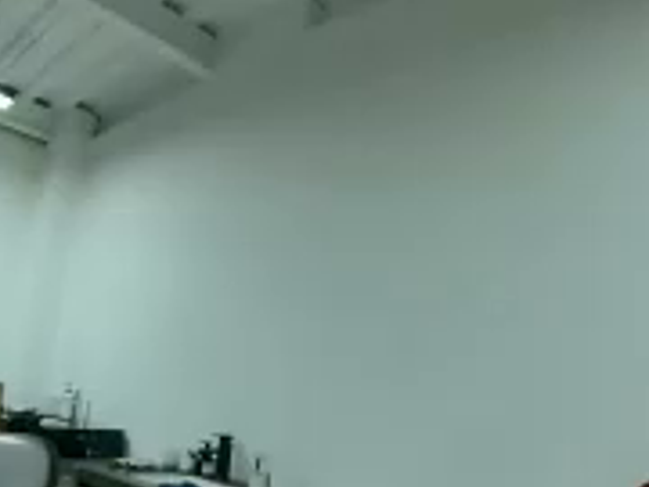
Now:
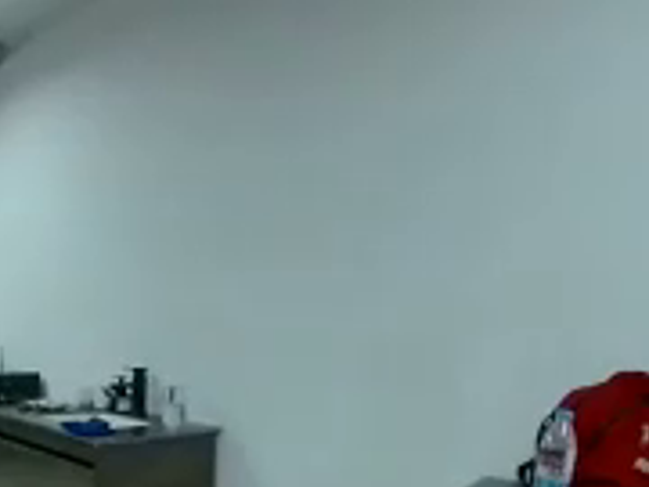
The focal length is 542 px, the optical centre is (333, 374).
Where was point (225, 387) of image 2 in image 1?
[305, 460]
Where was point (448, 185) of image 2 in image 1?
[531, 284]
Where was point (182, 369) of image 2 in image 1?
[266, 440]
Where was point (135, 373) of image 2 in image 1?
[221, 440]
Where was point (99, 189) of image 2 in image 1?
[193, 263]
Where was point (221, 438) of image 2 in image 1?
out of view
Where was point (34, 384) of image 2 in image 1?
[118, 440]
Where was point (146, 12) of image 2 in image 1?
[243, 100]
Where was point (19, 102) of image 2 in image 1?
[117, 174]
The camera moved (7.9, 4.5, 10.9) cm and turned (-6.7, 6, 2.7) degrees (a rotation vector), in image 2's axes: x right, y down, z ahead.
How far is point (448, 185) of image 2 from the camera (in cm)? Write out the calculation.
In image 1: (531, 284)
Lens distortion: too large to triangulate
Estimated depth ≈ 132.3 cm
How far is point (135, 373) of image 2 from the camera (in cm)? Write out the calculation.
In image 1: (221, 440)
Lens distortion: too large to triangulate
Estimated depth ≈ 188.6 cm
